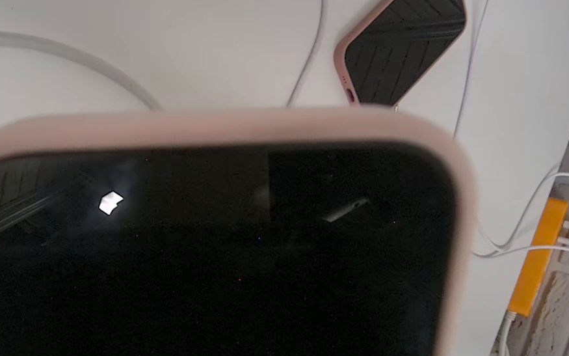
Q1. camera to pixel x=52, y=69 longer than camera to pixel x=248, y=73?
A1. no

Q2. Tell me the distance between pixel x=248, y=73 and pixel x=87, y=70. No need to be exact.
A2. approximately 11 centimetres

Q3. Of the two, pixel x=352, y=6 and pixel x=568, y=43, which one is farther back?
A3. pixel x=568, y=43

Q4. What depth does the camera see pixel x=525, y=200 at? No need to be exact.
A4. approximately 61 centimetres

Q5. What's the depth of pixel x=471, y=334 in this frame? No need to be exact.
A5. approximately 58 centimetres

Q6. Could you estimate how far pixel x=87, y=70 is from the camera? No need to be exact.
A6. approximately 25 centimetres

